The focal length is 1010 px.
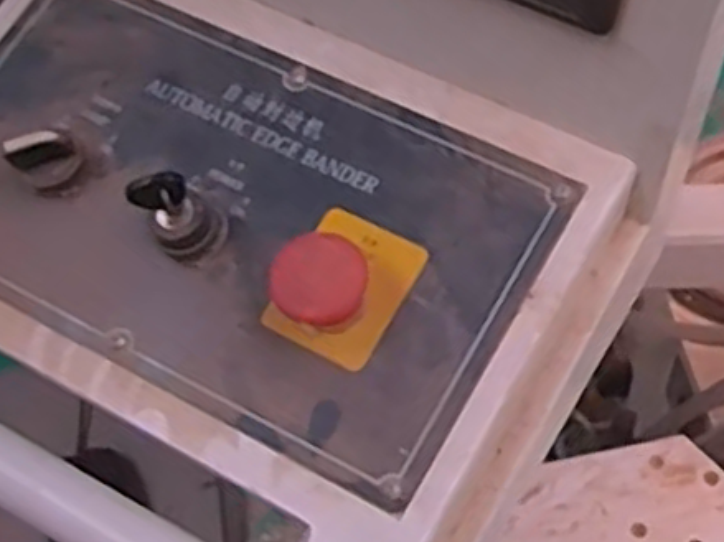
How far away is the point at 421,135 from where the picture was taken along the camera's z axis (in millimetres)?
448

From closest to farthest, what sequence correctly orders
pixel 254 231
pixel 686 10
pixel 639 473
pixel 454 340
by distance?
pixel 686 10
pixel 454 340
pixel 254 231
pixel 639 473

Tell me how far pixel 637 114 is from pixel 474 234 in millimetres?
85

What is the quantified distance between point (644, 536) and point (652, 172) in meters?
0.332

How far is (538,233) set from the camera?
0.418 metres

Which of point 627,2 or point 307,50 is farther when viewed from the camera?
point 307,50

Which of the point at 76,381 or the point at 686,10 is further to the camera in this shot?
the point at 76,381

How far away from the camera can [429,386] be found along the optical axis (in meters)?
0.403

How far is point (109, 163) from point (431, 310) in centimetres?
16.6

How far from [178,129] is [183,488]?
37.1 centimetres

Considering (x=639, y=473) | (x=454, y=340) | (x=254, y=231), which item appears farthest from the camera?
(x=639, y=473)

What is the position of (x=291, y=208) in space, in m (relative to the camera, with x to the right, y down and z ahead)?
(-0.030, -0.027, 0.452)

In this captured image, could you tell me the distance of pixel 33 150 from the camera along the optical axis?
47.1 centimetres

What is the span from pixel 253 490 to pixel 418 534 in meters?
0.070

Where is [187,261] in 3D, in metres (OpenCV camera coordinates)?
(-0.073, -0.004, 0.446)

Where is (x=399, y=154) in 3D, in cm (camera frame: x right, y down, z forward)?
(1.7, -5.1, 44.7)

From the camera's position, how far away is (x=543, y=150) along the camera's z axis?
17.17 inches

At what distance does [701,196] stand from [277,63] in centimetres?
27.2

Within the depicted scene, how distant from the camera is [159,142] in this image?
47.9 centimetres

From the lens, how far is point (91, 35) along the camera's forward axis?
51.3 centimetres

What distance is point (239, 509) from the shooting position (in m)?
0.763

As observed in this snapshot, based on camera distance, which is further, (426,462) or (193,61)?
(193,61)

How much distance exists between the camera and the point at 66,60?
1.670ft
